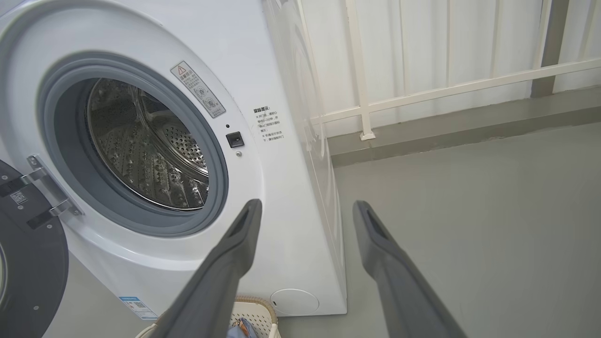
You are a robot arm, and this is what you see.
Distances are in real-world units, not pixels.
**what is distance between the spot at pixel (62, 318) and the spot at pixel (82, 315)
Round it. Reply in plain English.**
Straight-line distance, the spot at pixel (62, 318) to the spot at pixel (82, 315): 8 centimeters.

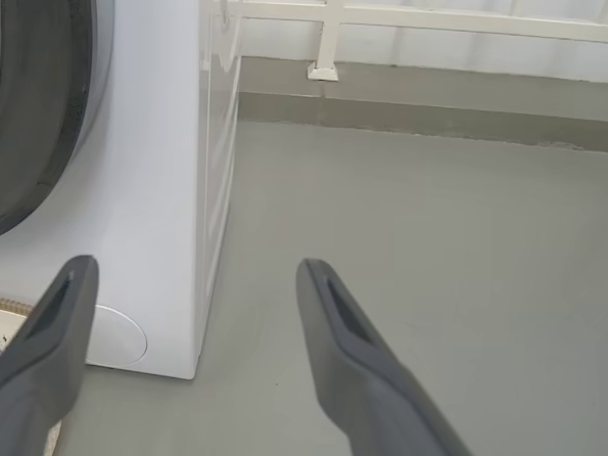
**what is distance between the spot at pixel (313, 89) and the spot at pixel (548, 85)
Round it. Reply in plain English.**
Straight-line distance, the spot at pixel (313, 89) to the spot at pixel (548, 85): 54 centimeters.

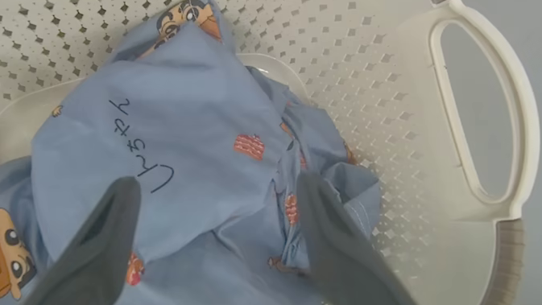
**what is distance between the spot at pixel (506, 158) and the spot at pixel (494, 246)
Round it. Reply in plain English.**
Straight-line distance, the spot at pixel (506, 158) to the spot at pixel (494, 246): 4 centimeters.

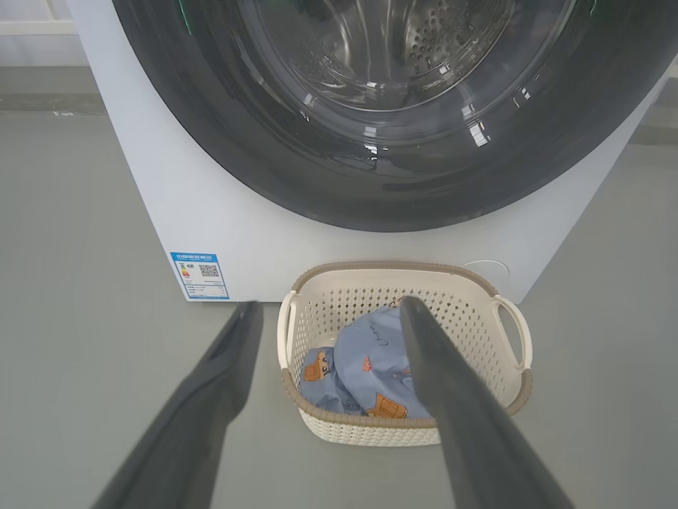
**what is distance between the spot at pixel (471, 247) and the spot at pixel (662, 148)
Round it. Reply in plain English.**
Straight-line distance, the spot at pixel (471, 247) to the spot at pixel (662, 148): 117 centimeters.

